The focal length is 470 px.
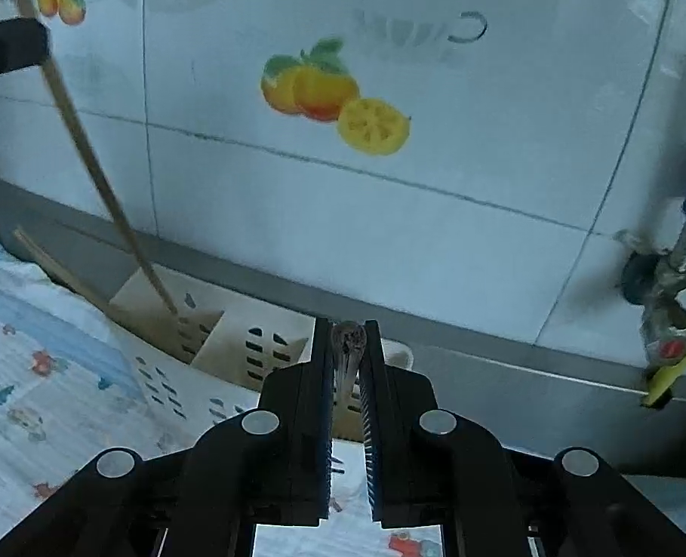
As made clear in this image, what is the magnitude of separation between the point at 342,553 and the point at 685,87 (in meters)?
0.390

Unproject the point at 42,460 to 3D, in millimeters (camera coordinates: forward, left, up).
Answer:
(317, 254, -166)

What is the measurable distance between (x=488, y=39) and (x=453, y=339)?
0.217 m

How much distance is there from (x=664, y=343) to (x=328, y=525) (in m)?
0.270

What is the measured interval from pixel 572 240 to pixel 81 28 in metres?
0.397

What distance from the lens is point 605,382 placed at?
321mm

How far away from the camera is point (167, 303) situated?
12.54 inches

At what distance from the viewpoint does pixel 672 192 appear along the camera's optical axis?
0.786 feet

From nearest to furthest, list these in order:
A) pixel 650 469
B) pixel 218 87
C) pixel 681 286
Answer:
1. pixel 681 286
2. pixel 218 87
3. pixel 650 469

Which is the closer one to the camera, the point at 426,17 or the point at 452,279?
the point at 426,17

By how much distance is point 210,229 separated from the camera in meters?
0.368

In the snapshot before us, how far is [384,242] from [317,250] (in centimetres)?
5.3

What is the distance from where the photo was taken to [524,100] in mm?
238

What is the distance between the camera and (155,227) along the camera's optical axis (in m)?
0.387

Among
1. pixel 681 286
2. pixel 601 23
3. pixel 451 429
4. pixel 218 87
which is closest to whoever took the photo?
pixel 451 429

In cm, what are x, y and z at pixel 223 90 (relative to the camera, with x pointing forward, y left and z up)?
(28.8, 8.1, 12.5)

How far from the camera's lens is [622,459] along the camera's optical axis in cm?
36.7

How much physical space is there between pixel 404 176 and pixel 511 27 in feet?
0.382

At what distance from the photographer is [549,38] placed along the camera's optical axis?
21.2 cm

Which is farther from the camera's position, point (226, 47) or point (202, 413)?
point (202, 413)

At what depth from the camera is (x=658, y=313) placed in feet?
0.766

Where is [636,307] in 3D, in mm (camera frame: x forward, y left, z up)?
(297, -218, -28)

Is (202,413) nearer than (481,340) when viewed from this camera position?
Yes
